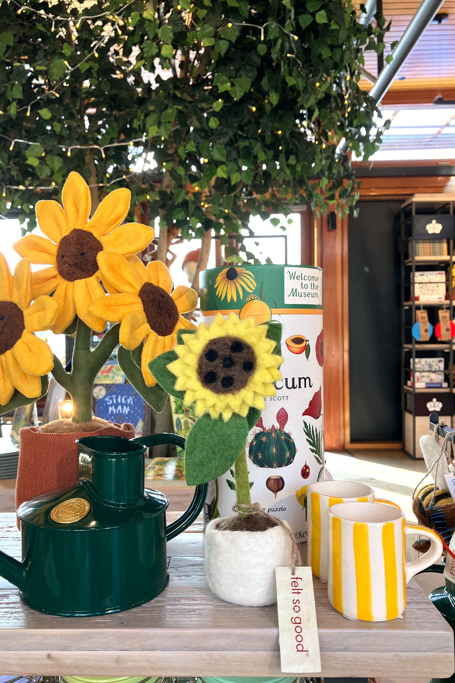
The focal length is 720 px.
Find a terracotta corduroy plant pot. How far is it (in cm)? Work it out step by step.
Position in the image: (56, 454)
Edge pixels: (16, 484), (127, 423)
Apparent size = √((127 - 16)² + (484 - 423)²) = 127 px
Real size ≈ 11.3 cm
Depth = focal length × real size / apparent size = 720 × 11.3 / 127 = 64.1 cm
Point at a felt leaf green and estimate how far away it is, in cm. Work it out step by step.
Position in the image: (213, 447)
Edge pixels: (186, 482), (239, 415)
Apparent size = √((239 - 186)² + (482 - 415)²) = 85 px
Real size ≈ 6.6 cm
Depth = focal length × real size / apparent size = 720 × 6.6 / 85 = 55.9 cm
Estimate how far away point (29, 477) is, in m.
0.639
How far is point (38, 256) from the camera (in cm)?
62.9
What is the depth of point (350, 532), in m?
0.552
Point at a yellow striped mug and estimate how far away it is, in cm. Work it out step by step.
Position in the image: (373, 560)
Edge pixels: (369, 620), (376, 502)
Apparent size = √((376 - 369)² + (620 - 502)²) = 118 px
Real size ≈ 9.2 cm
Depth = focal length × real size / apparent size = 720 × 9.2 / 118 = 56.1 cm
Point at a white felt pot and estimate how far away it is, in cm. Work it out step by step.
Position in the image: (245, 563)
Edge pixels: (205, 562), (290, 564)
Apparent size = √((290 - 205)² + (564 - 562)²) = 85 px
Real size ≈ 6.9 cm
Depth = focal length × real size / apparent size = 720 × 6.9 / 85 = 58.4 cm
